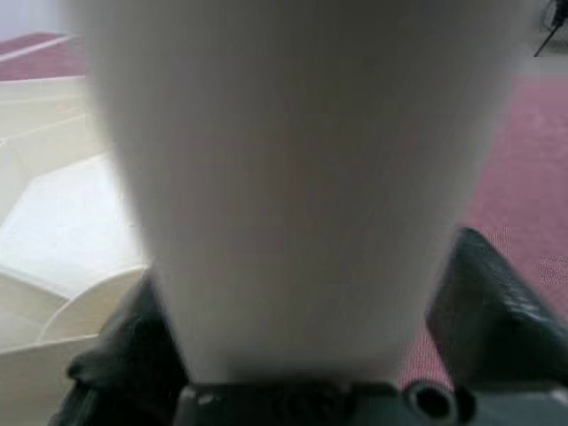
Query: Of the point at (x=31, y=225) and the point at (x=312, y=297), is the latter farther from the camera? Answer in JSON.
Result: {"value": false}
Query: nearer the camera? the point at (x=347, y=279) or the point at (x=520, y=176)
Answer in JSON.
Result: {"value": "point at (x=347, y=279)"}
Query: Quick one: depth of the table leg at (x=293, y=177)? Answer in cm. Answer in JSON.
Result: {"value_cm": 5.0}
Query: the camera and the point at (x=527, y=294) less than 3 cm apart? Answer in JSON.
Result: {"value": false}
